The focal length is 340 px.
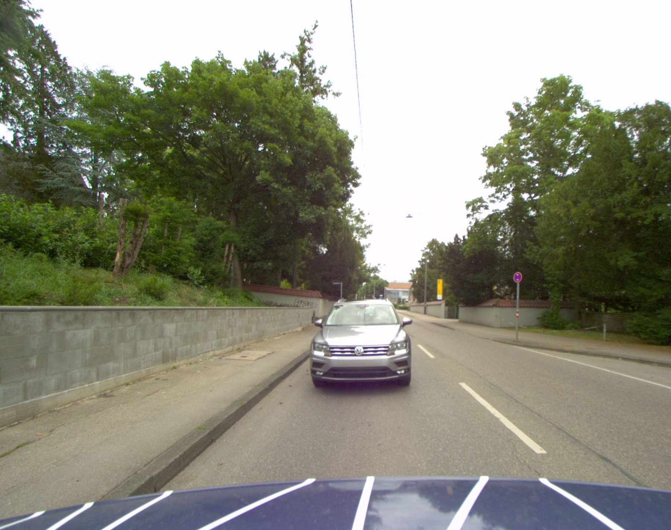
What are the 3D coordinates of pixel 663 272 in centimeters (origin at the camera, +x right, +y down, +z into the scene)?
(1311, 26, 1216)

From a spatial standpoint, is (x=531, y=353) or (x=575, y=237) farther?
(x=575, y=237)

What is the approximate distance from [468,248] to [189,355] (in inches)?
824

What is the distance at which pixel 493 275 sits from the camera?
23.4 metres

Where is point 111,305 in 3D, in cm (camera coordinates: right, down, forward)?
(-492, 95, 808)

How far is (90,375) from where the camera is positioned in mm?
4912

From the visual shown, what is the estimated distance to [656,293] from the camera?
12.4 metres

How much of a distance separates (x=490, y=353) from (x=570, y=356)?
9.28 ft

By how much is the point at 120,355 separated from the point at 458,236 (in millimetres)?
26105

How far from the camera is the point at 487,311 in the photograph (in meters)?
23.4

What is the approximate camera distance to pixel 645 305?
12471 mm

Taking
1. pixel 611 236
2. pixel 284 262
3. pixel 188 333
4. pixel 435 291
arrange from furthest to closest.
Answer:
pixel 435 291, pixel 284 262, pixel 611 236, pixel 188 333

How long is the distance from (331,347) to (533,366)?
6.12 meters

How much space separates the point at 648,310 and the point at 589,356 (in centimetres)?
569

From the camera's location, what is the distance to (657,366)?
27.0 feet

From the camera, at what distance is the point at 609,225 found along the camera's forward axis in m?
12.8

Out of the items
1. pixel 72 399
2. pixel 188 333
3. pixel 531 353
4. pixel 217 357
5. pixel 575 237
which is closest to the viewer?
pixel 72 399

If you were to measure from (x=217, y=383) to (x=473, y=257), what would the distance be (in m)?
21.8

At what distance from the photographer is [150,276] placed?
35.0ft

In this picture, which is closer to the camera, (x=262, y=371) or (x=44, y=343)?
(x=44, y=343)

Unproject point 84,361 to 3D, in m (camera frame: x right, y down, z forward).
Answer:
(-3.37, 1.34, 4.86)

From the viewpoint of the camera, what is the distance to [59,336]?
4527mm

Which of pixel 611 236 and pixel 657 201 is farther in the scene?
pixel 611 236
